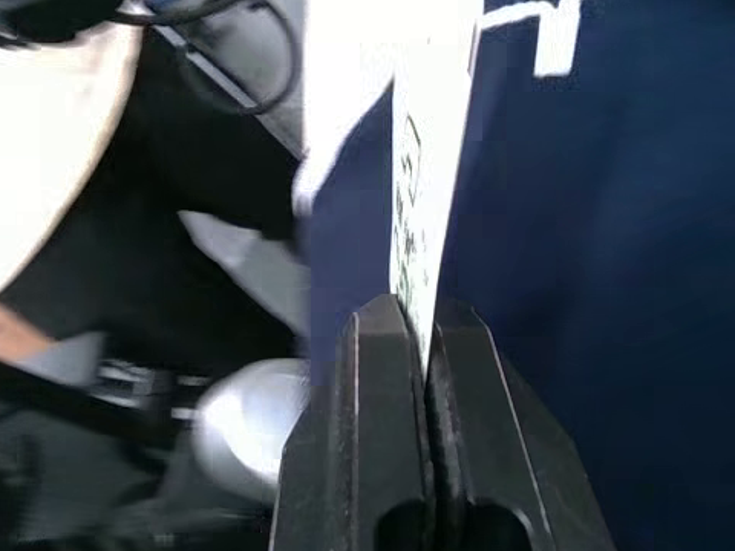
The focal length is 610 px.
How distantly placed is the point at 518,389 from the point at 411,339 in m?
0.014

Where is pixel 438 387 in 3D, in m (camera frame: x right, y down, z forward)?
(0.008, 0.013, 0.071)

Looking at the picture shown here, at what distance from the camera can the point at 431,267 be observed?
0.071 metres

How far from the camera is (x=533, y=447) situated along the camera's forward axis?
6.5cm

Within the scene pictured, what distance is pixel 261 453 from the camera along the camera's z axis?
36.1 cm

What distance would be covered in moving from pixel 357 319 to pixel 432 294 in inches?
0.51

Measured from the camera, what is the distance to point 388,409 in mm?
67

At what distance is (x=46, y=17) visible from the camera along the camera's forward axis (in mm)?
241

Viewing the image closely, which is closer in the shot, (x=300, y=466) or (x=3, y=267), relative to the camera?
(x=300, y=466)

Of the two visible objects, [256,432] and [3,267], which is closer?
[256,432]

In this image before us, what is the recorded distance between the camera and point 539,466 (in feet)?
0.208

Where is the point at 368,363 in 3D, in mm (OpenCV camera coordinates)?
(0, 10, 72)

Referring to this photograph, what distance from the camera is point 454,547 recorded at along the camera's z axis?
0.203 ft

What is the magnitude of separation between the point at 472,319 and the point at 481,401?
0.014 metres

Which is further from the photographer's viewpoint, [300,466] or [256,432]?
[256,432]

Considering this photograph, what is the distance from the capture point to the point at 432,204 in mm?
70
